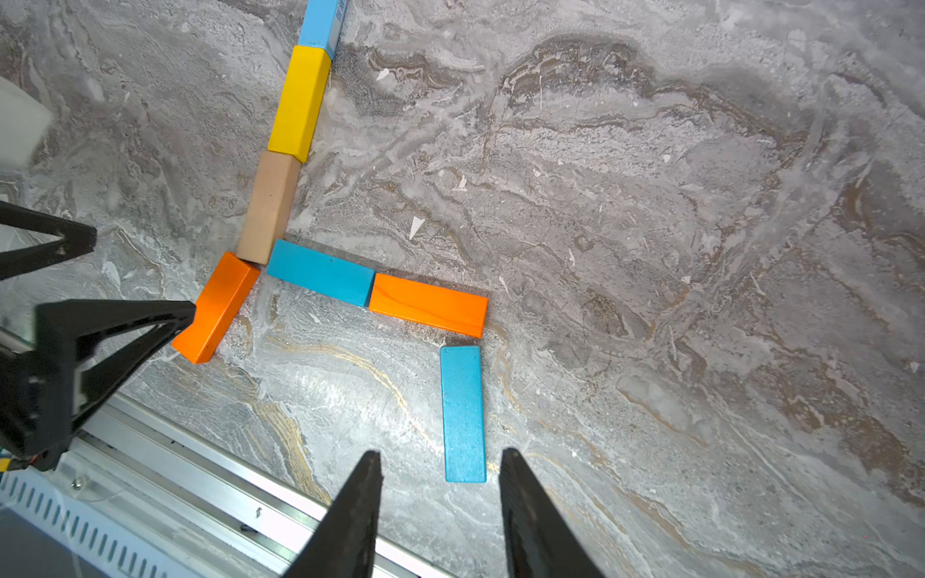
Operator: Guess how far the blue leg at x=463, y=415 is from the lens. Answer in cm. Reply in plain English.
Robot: The z-distance from the camera to the blue leg at x=463, y=415 is 23.8 cm.
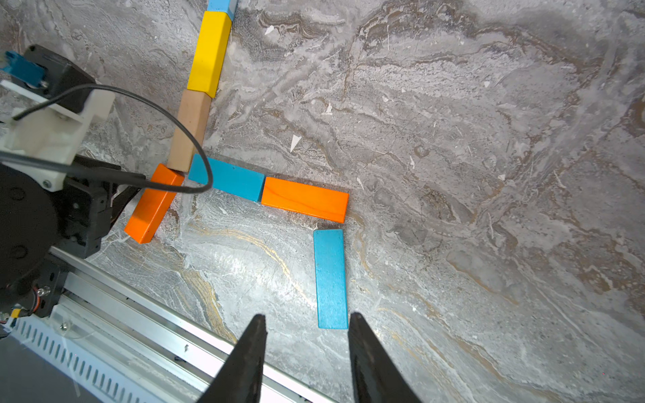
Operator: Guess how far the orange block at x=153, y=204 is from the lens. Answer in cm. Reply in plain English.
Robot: The z-distance from the camera to the orange block at x=153, y=204 is 26.8 cm.
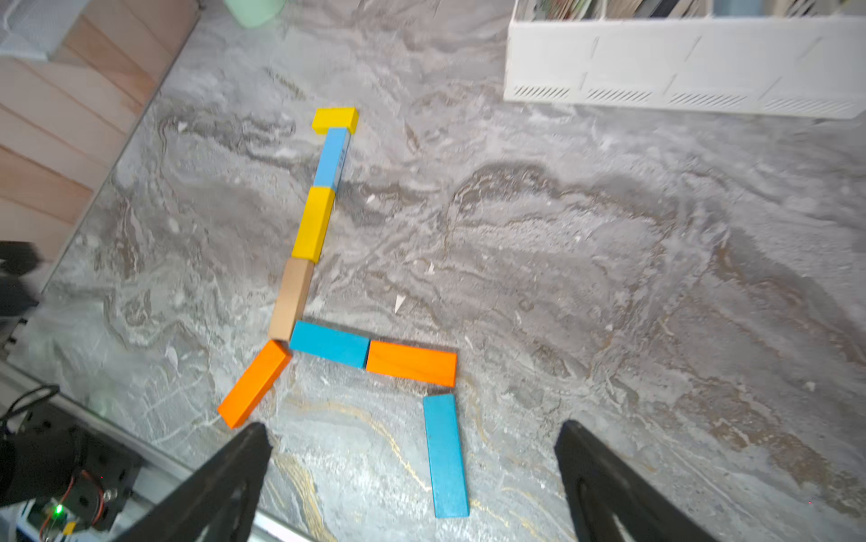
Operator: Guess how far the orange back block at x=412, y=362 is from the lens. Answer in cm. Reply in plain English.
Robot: The z-distance from the camera to the orange back block at x=412, y=362 is 30.3 cm.
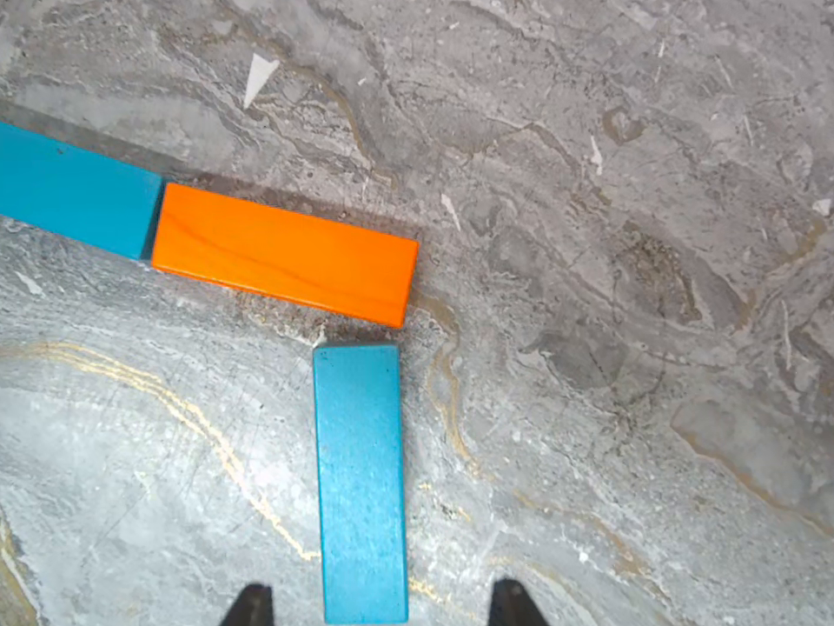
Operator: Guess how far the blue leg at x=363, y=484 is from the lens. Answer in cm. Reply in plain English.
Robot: The z-distance from the camera to the blue leg at x=363, y=484 is 19.2 cm.
